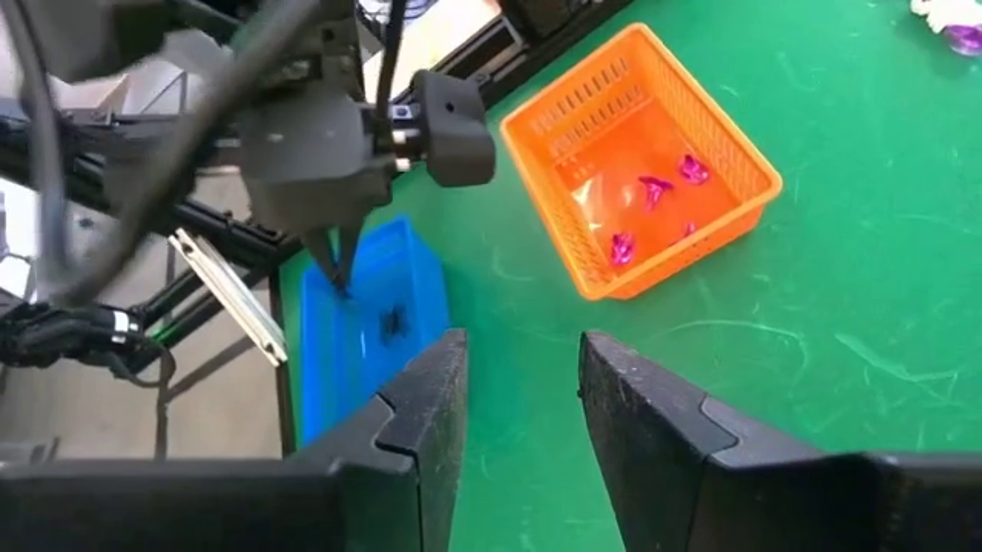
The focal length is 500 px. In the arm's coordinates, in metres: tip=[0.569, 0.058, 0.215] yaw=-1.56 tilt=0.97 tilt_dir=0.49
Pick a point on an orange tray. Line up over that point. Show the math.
Orange tray: pixel (605, 131)
Going straight down, the gripper lands at: (724, 456)
Offset right in the image ~ -0.034 m
Offset up in the image ~ 0.224 m
Image right, in the arm's axes = (cos(yaw), sin(yaw)) = (cos(-1.56), sin(-1.56)) = (0.011, -1.000)
Image up, in the arm's axes = (-sin(yaw), cos(yaw)) = (1.000, 0.011)
Move = offset right * image right + offset up * image up = -0.034 * (0.011, -1.000) + 0.224 * (1.000, 0.011) = (0.224, 0.036) m
Goal = tip + move = (0.569, 0.058) + (0.224, 0.036) = (0.793, 0.094) m
Distance to move = sqrt(0.224**2 + 0.036**2) = 0.227 m
Lined up before the move (within 0.02 m)? 0.227 >= 0.02, so no
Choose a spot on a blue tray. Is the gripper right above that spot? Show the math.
Blue tray: pixel (370, 330)
Going straight down, the gripper lands at: (724, 456)
Offset right in the image ~ -0.253 m
Offset up in the image ~ 0.115 m
Image right, in the arm's axes = (cos(yaw), sin(yaw)) = (cos(-1.56), sin(-1.56)) = (0.011, -1.000)
Image up, in the arm's axes = (-sin(yaw), cos(yaw)) = (1.000, 0.011)
Move = offset right * image right + offset up * image up = -0.253 * (0.011, -1.000) + 0.115 * (1.000, 0.011) = (0.112, 0.254) m
Goal = tip + move = (0.569, 0.058) + (0.112, 0.254) = (0.681, 0.312) m
Distance to move = sqrt(0.112**2 + 0.254**2) = 0.278 m
Lined up (within 0.02 m)? 0.278 >= 0.02, so no
